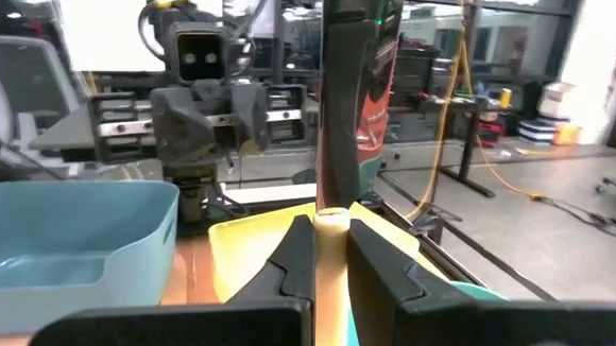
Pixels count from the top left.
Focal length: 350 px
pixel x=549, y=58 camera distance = 4.73 m.
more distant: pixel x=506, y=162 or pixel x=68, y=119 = Pixel x=506, y=162.
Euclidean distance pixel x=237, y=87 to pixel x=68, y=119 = 1.01 m.
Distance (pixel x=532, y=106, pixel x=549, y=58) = 0.66 m.
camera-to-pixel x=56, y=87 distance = 1.71 m.
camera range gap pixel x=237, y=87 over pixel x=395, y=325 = 0.23 m.
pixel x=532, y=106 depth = 4.89 m.
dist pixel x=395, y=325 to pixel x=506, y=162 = 4.39 m.
